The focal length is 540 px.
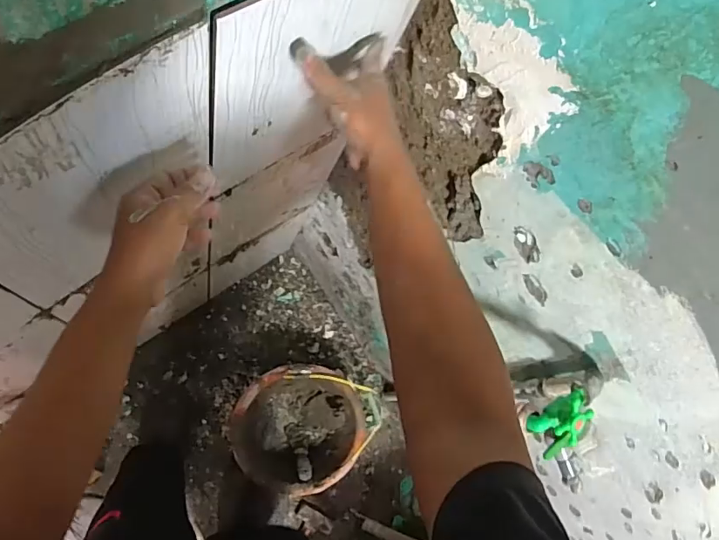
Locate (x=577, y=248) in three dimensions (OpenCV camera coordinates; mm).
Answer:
(239, -25, 548)

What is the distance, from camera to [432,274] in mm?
403

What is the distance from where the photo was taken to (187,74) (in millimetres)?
372

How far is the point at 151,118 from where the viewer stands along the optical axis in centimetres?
39.3

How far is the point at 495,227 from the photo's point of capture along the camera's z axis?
65.5 centimetres

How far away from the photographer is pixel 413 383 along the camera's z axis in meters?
0.384

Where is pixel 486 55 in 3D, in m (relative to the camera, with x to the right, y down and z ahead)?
(0.135, -0.207, 0.492)

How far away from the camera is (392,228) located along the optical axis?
1.379ft

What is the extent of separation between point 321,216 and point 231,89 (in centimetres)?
70.7

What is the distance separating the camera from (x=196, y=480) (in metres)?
1.204

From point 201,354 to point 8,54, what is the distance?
112.5 centimetres

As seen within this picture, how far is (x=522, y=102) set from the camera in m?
0.495

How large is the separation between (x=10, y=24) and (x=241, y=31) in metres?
0.181

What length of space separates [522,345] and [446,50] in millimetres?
413

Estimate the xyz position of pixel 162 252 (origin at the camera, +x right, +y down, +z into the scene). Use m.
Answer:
(-0.136, -0.013, 0.355)

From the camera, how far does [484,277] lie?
2.434 ft

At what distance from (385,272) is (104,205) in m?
0.265

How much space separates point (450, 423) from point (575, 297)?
0.308 m
